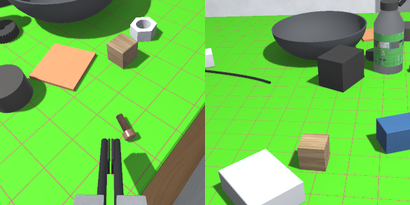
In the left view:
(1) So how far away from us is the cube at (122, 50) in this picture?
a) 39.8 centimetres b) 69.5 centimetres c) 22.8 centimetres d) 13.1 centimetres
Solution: c) 22.8 centimetres
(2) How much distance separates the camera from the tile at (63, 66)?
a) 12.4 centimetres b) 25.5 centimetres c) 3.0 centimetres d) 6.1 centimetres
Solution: b) 25.5 centimetres
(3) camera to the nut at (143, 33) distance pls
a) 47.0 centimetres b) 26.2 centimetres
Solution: b) 26.2 centimetres
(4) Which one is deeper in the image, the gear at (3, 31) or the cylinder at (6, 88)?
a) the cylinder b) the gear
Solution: b) the gear
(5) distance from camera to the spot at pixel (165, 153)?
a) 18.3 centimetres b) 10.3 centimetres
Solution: a) 18.3 centimetres
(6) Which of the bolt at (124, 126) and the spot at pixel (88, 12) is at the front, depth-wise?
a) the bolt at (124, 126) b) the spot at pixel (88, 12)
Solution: a) the bolt at (124, 126)
